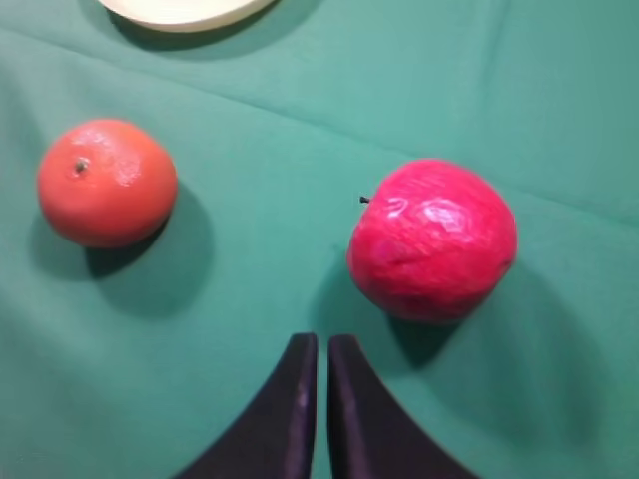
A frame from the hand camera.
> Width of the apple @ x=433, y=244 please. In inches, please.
I'd put it at 3.0 in.
